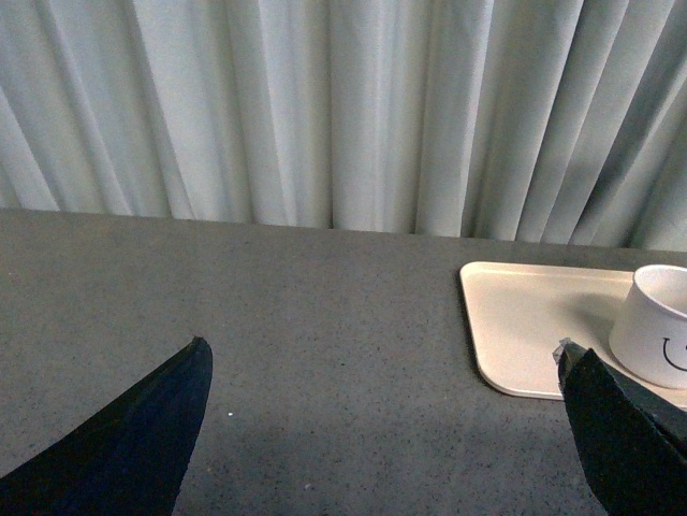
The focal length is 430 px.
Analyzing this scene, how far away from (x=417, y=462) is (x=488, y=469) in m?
0.057

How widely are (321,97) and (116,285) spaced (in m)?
0.380

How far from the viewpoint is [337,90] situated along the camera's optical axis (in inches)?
22.97

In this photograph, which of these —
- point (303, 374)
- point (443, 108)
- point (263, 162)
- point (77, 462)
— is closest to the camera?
point (77, 462)

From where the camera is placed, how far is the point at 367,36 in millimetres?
531

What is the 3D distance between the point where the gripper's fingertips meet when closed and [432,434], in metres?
0.298

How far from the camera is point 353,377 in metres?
0.421

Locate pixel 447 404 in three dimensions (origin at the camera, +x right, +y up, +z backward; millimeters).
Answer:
(96, -129, -393)

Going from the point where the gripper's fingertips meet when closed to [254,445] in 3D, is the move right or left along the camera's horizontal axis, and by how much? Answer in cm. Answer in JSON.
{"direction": "left", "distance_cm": 8.2}

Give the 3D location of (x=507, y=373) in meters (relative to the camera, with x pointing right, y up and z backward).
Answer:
(0.164, -0.109, -0.427)

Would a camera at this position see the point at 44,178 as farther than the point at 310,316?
Yes

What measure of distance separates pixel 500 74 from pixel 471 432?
0.453 meters

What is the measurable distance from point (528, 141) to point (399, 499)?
476mm

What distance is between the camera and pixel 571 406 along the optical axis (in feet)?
0.304

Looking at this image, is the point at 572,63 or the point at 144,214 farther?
the point at 144,214

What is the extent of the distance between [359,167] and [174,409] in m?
0.581

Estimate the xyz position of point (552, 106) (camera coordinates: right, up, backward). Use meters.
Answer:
(0.272, 0.204, -0.553)

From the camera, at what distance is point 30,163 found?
0.696 metres

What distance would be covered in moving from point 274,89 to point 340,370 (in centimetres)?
38.7

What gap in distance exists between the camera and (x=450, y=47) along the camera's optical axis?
52.8 cm

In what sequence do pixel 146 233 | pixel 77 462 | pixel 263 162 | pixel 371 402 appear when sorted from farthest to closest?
pixel 146 233, pixel 263 162, pixel 371 402, pixel 77 462

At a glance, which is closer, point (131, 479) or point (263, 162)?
point (131, 479)

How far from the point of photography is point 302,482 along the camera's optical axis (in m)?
0.326

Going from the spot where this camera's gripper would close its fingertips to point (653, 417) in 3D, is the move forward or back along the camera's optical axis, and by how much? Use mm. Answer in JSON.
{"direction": "back", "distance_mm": 29}

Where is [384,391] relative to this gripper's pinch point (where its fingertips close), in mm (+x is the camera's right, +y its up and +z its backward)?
(31, -99, -305)

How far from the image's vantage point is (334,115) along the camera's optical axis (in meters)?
0.608

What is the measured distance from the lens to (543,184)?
0.611m
